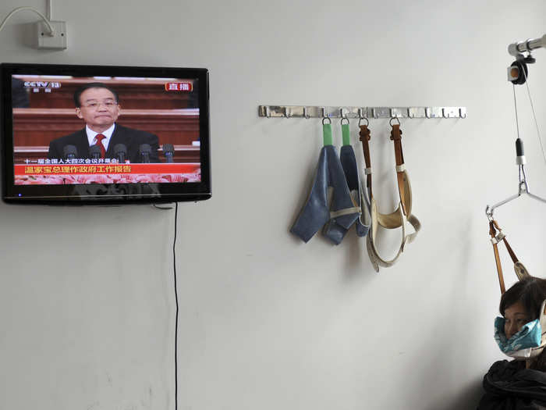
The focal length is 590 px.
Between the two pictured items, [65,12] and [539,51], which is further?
[539,51]

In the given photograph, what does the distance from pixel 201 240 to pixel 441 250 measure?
1009 mm

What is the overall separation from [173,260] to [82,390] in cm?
54

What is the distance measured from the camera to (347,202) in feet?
7.20

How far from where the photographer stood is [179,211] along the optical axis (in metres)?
2.13

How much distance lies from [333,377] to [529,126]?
139 centimetres

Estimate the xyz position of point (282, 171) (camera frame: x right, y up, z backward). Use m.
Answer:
(0.04, 0.13, -2.24)

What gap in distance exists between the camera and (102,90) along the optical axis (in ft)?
6.37

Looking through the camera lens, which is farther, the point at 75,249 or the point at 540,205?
the point at 540,205

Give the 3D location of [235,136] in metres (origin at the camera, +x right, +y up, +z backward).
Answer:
(-0.14, 0.26, -2.19)

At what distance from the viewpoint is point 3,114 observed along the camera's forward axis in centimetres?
187

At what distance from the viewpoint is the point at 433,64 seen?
2.45 metres

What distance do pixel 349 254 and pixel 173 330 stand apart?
74 centimetres

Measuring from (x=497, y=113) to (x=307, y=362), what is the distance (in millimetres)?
1336

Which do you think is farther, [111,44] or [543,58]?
[543,58]

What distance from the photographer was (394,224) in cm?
230

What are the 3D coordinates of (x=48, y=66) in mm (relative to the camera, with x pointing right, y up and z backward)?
(-722, 445, -1892)

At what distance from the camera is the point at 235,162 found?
2.19 metres

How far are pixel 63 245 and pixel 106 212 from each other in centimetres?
18

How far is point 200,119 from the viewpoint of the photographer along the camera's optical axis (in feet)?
6.57

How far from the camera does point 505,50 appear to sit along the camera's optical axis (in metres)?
2.54
